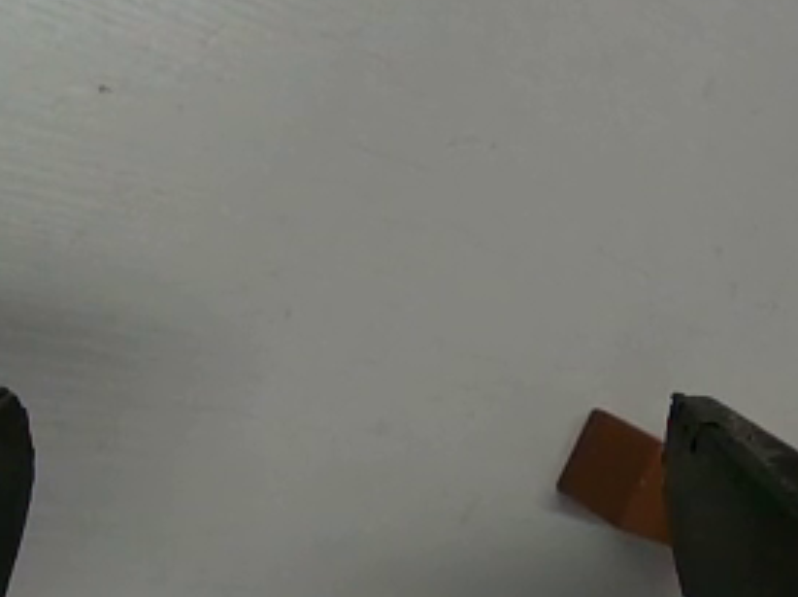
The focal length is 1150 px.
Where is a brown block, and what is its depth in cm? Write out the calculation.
Location: (615, 467)
Edges: (609, 518), (650, 435)
Span in the image = √((650 − 609)² + (518 − 435)²) = 93 px
Physical span ≈ 2.9 cm
Distance from the camera = focal length × physical span / span in the image = 1150 × 2.9 / 93 = 35.9 cm
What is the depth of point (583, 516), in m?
0.38
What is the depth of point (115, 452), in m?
0.28
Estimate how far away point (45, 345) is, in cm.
26.6
